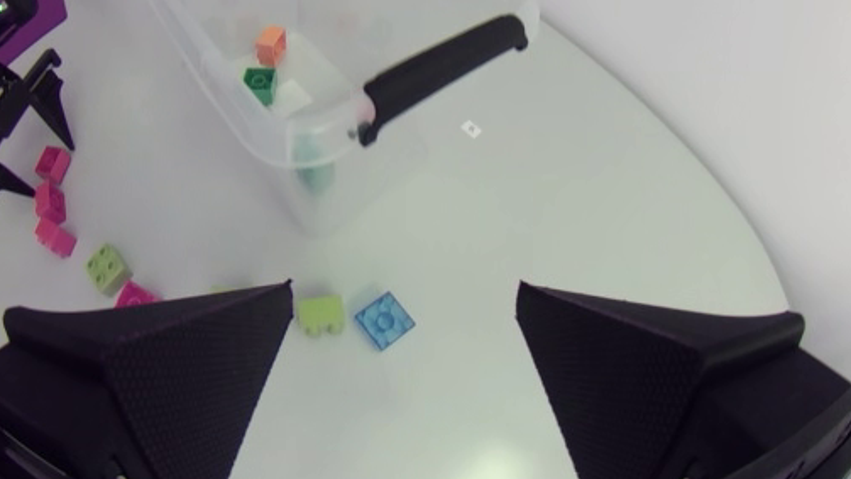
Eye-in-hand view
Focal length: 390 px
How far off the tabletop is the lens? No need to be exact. The camera is at 29 cm.
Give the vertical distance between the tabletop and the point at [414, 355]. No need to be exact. It's 0 cm up.
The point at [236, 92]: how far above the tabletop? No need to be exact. Its height is 18 cm.
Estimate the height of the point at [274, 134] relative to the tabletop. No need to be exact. It's 18 cm up.
